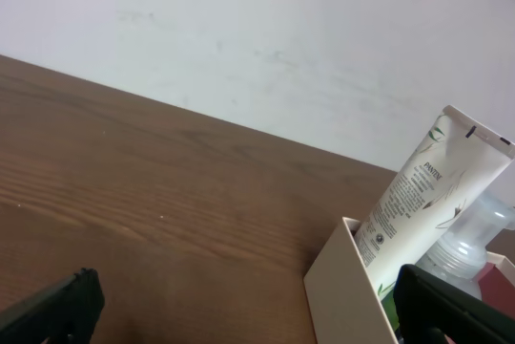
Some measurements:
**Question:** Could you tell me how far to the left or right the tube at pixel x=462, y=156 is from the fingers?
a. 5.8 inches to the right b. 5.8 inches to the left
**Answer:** a.

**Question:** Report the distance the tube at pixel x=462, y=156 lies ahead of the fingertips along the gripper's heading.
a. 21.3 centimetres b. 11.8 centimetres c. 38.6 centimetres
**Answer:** b.

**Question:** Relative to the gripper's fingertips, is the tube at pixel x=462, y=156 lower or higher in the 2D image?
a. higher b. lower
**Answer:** a.

